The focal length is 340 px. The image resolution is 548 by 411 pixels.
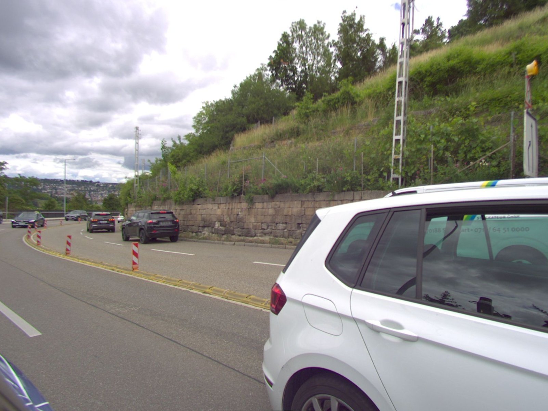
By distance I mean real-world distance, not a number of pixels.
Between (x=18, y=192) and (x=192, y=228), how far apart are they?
59221 mm

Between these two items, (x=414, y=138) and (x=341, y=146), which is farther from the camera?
(x=341, y=146)

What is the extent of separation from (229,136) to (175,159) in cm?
614

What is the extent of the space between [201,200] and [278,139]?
6.96 m

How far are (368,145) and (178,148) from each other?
26085 mm

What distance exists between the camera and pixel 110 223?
88.7 feet

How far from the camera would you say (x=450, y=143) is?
10784 mm

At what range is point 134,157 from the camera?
32291mm

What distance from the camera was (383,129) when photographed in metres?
12.4

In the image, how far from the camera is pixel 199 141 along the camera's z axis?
33.1 meters

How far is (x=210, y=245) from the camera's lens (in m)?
16.1

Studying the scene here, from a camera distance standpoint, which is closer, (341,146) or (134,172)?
(341,146)

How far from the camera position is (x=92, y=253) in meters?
13.3

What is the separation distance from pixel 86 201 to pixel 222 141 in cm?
5668

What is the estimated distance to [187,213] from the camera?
19040 millimetres

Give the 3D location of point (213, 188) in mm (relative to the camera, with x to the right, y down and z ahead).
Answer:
(-3372, -953, 19261)

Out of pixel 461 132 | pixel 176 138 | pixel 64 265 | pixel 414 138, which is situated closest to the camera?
pixel 64 265

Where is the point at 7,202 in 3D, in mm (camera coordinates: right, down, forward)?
(-42930, -475, 56529)

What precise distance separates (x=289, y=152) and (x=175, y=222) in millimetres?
6564

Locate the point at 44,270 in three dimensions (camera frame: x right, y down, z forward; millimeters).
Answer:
(-6012, 1651, 9167)

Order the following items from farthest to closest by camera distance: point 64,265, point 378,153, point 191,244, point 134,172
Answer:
point 134,172 → point 191,244 → point 378,153 → point 64,265

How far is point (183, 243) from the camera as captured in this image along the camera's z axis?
56.2 feet

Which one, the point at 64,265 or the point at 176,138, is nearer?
the point at 64,265
